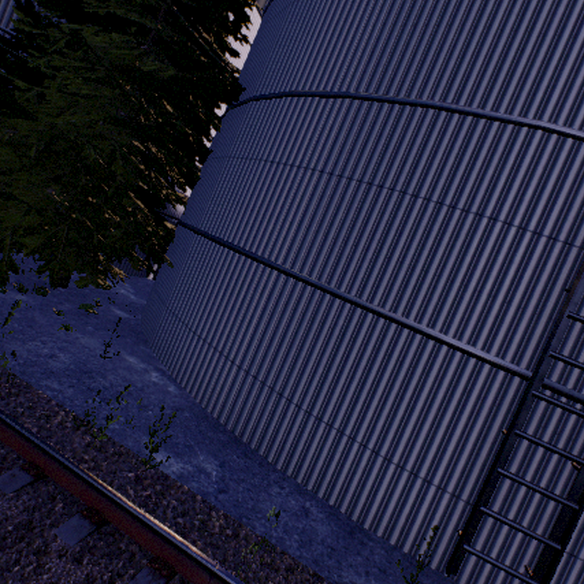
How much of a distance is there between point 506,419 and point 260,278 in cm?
420

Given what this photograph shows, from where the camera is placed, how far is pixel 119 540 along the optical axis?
3.82 m

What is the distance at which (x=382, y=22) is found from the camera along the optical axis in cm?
708

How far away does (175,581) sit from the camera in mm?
3670

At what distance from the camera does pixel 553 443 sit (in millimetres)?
5636

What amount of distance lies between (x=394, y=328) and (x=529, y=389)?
1.78m

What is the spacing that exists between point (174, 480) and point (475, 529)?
369 cm

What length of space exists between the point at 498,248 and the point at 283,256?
3.23 m

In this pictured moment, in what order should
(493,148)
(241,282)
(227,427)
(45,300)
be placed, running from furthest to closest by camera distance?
(45,300)
(241,282)
(227,427)
(493,148)

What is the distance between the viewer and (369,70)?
278 inches

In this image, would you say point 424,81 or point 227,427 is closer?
point 424,81

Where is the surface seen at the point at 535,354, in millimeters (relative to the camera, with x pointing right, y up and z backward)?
(3088, -783, -5707)

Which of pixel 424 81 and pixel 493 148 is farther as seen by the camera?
pixel 424 81

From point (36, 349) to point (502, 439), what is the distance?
711 centimetres

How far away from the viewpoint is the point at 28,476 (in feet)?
13.2

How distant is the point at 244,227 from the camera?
816 cm

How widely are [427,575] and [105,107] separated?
1032cm

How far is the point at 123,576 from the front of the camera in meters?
3.51

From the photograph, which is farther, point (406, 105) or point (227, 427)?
point (227, 427)

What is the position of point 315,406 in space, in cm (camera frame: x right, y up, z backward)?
(34, -169, -662)

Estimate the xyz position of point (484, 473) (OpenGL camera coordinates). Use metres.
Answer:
(2.47, -2.32, -5.81)

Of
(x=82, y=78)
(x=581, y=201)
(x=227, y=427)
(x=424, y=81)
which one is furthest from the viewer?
(x=82, y=78)

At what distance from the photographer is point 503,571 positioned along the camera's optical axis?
5.41 metres
